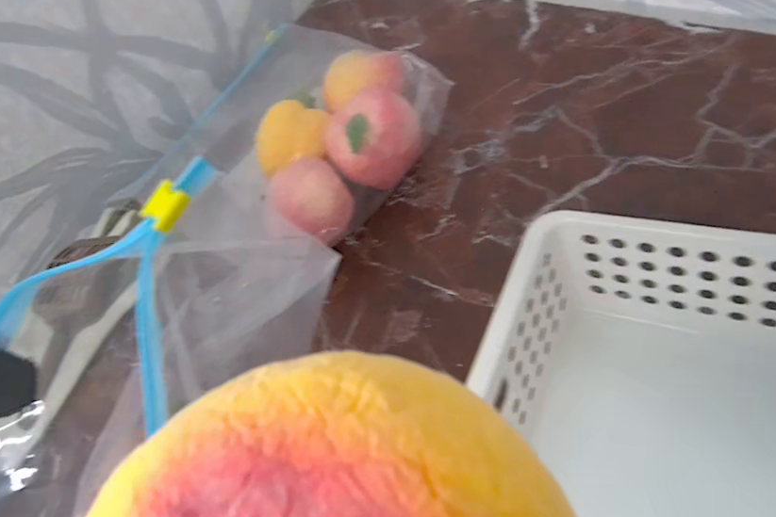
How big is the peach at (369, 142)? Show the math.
True span ≈ 7.3 cm
Opposite edges: (343, 174), (405, 101)
Span in the image = sqrt((405 - 343)^2 + (174 - 101)^2) = 96 px
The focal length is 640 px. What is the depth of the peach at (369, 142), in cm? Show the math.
Distance from the camera = focal length * true span / span in the image = 640 * 7.3 / 96 = 48.7 cm
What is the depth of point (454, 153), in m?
0.540
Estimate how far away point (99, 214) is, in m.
0.760
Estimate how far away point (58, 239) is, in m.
0.740
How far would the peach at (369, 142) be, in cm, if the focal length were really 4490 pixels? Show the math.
Distance from the camera = focal length * true span / span in the image = 4490 * 7.3 / 96 = 341.4 cm
